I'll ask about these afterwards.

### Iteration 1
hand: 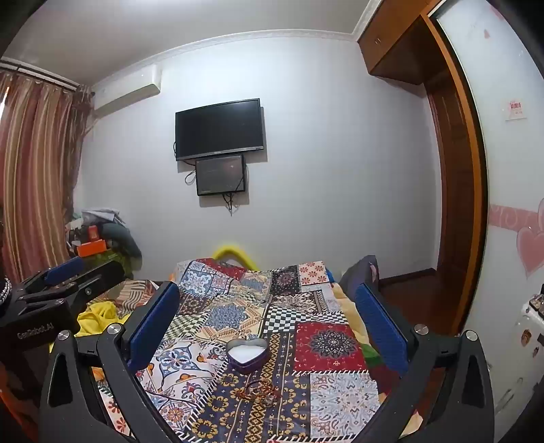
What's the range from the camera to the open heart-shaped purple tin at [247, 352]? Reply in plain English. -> Approximately 0.41 m.
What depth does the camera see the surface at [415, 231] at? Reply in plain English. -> The surface at [415, 231] sits about 1.66 m away.
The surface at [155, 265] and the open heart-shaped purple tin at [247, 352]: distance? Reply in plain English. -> Around 1.69 m, point to point.

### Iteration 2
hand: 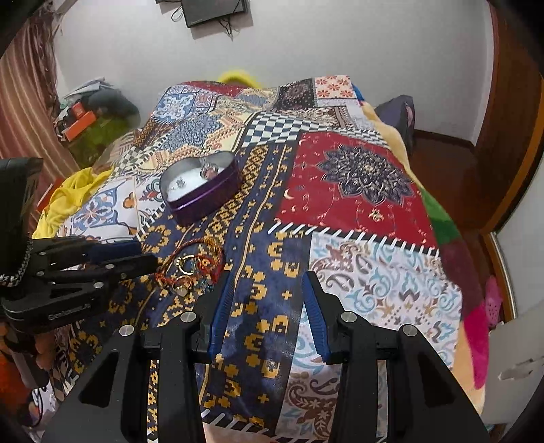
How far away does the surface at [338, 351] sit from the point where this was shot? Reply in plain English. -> Around 0.06 m.
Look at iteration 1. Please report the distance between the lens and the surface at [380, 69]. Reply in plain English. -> About 1.29 m from the camera.
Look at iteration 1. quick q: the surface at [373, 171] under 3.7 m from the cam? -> Yes.
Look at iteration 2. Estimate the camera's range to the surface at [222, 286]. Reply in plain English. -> 0.10 m.
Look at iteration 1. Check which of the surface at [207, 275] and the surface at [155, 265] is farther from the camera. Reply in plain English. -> The farther one is the surface at [155, 265].
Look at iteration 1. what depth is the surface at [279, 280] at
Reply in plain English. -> Estimated at 0.98 m.
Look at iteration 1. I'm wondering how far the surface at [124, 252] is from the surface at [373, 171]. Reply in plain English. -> 2.34 m or so.
